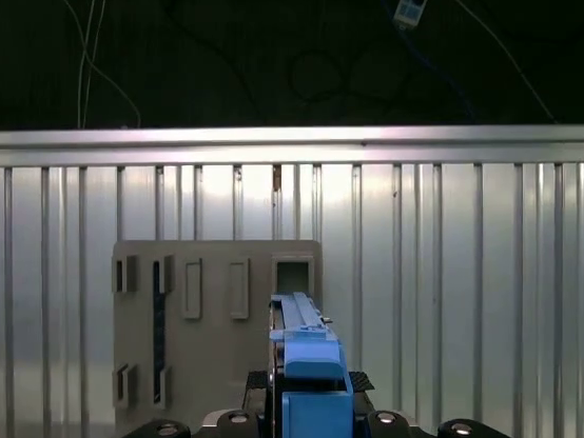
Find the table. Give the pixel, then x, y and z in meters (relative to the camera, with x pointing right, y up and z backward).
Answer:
(469,289), at (0.177, -0.070, -0.421)

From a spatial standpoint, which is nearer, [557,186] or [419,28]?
[557,186]

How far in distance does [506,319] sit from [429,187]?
0.152 m

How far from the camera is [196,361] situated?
1.346 ft

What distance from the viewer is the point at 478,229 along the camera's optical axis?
422 millimetres

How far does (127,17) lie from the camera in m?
1.275

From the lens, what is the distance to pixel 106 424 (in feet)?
1.367

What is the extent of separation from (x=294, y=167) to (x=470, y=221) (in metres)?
0.184

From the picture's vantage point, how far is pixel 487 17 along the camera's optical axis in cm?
125.5

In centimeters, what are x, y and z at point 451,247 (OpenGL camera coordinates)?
(15.9, -2.9, -42.2)

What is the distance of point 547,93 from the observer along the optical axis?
4.108 ft

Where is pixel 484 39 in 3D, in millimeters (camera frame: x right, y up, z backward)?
(565, 528, -1253)

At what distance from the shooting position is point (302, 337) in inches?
5.49

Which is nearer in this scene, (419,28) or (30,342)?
(30,342)

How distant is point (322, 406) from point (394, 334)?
0.321 metres

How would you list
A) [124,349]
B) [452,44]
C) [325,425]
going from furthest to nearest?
1. [452,44]
2. [124,349]
3. [325,425]

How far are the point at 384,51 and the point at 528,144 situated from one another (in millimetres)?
930

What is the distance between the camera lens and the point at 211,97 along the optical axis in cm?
126.2
